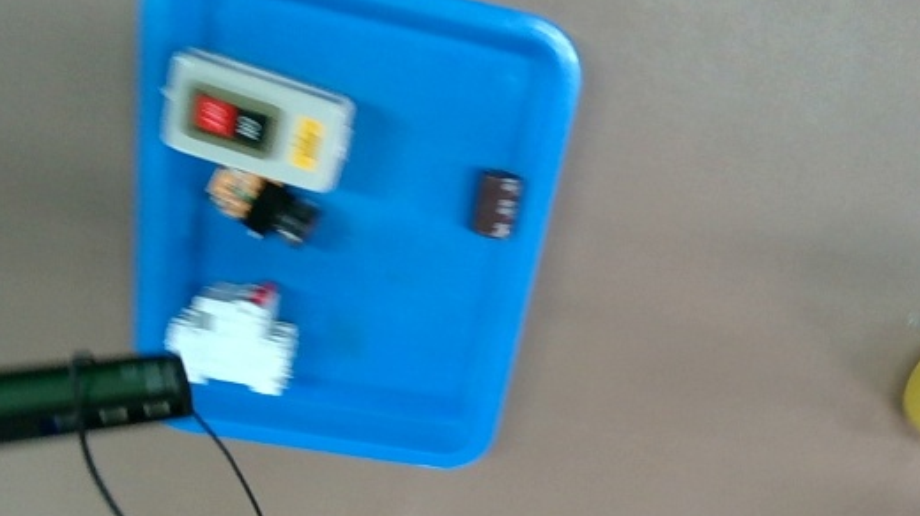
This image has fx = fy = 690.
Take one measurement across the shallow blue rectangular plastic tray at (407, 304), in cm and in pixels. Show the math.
Physical size ≈ 26.4 cm
Opposite edges: (138, 168), (536, 260)
Size in the image = √((536 − 138)² + (260 − 168)²) = 408 px
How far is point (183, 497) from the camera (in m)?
0.571
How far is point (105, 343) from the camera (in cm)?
51.1
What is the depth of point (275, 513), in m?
0.584
